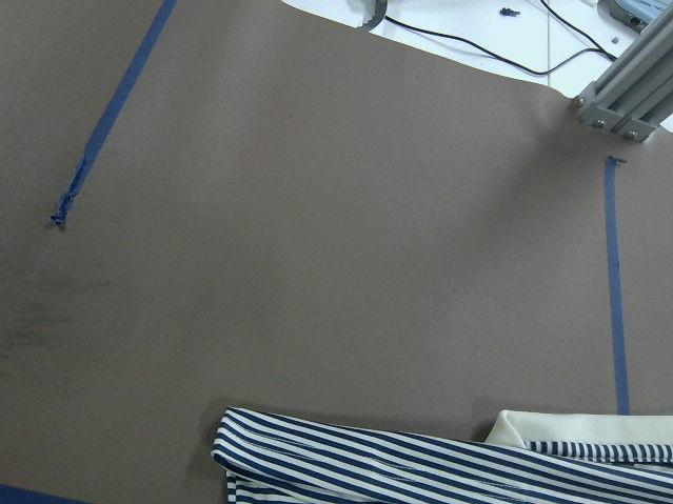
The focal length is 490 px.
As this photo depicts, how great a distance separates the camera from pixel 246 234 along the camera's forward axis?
0.329 m

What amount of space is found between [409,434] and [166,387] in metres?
0.145

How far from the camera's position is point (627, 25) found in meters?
0.700

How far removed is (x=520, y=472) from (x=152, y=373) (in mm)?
226

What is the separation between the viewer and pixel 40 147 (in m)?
0.323

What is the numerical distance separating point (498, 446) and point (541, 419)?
0.132 feet

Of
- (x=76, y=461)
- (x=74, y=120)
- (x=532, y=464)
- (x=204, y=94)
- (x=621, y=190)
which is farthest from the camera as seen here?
(x=621, y=190)

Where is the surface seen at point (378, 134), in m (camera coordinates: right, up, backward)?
(0.033, 0.093, -0.388)

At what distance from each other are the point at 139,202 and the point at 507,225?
0.877 ft

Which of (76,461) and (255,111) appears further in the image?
(255,111)

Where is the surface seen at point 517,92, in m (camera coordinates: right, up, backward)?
(0.163, 0.144, -0.441)

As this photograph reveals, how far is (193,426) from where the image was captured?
27.5 centimetres

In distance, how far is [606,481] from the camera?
30.2 centimetres

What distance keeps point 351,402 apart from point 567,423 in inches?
5.72

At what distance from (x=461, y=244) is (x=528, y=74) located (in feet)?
1.192

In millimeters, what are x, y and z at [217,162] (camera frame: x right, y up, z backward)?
(-84, 63, -346)

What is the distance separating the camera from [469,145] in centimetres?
40.3

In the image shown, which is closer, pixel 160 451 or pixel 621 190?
pixel 160 451

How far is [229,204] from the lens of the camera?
336mm

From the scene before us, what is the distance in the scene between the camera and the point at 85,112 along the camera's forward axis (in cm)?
34.1

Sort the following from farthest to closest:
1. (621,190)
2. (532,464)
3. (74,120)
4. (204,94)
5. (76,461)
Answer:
(621,190) > (204,94) > (74,120) > (532,464) > (76,461)

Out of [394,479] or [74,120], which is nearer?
[394,479]

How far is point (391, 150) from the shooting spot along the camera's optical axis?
384 mm
